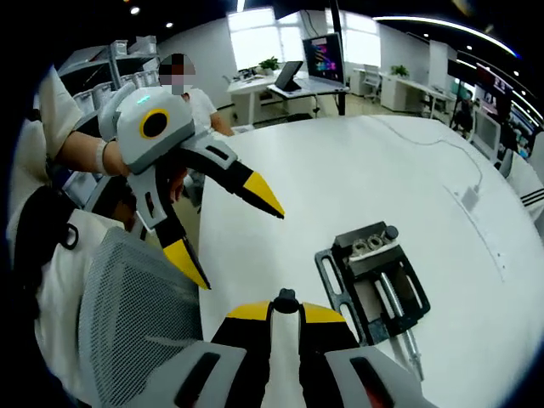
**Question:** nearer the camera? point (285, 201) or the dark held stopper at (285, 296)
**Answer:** dark held stopper at (285, 296)

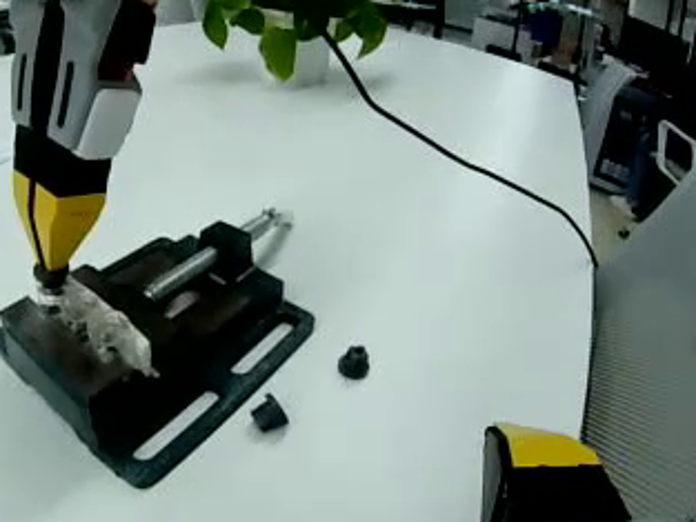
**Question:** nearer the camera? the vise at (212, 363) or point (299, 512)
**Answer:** point (299, 512)

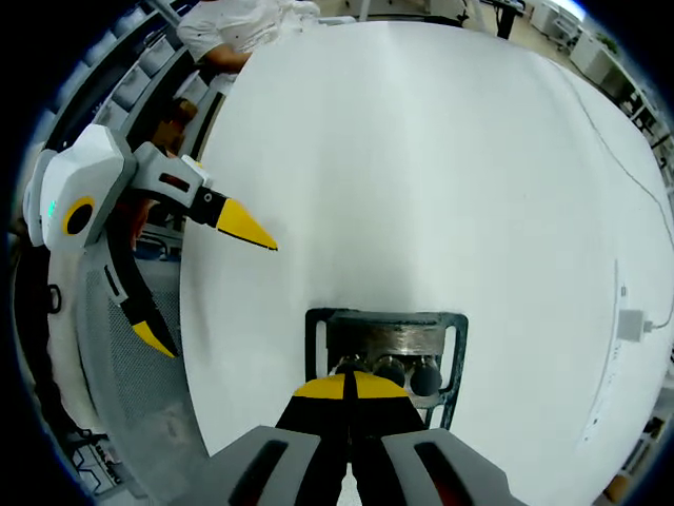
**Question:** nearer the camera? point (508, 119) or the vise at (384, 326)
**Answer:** vise at (384, 326)

